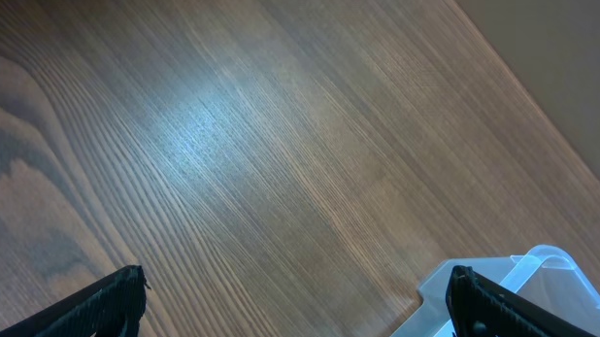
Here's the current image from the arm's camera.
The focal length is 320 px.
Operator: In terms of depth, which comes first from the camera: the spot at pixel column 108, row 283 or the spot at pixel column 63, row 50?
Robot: the spot at pixel column 108, row 283
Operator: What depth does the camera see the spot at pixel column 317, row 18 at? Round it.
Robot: ~0.43 meters
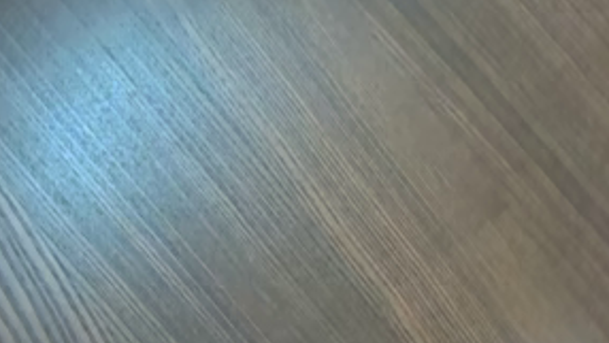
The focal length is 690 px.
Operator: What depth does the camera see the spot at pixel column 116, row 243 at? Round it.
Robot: ~0.36 meters
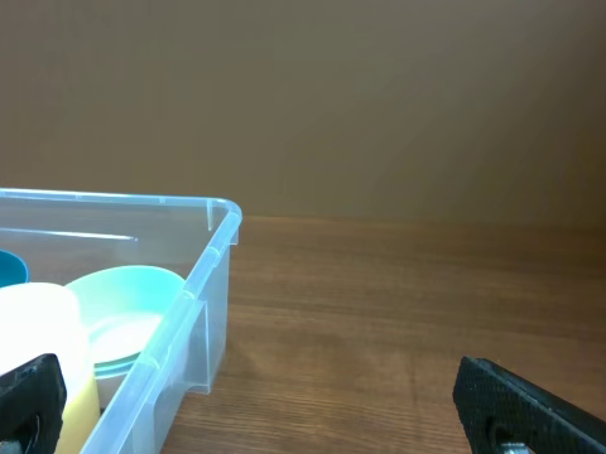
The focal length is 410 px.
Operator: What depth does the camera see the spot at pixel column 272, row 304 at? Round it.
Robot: ~0.44 meters
